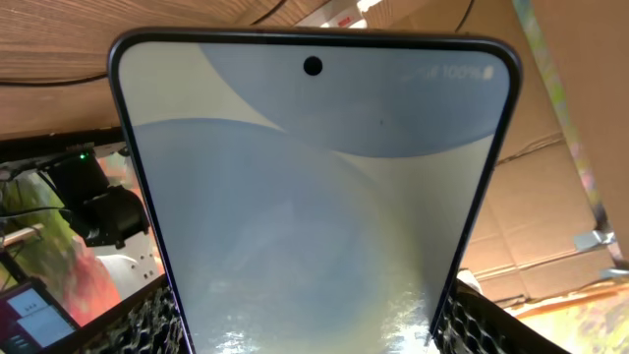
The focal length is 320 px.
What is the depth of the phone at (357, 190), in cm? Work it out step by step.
Actual span ≈ 7.5 cm
Endpoints: (142, 190), (485, 190)
Span in pixels = 485 - 142 = 343 px
Distance from the camera = focal length * actual span / span in pixels = 320 * 7.5 / 343 = 7.0 cm
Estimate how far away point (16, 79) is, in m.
0.281
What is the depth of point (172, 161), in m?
0.066
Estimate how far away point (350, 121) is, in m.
0.062
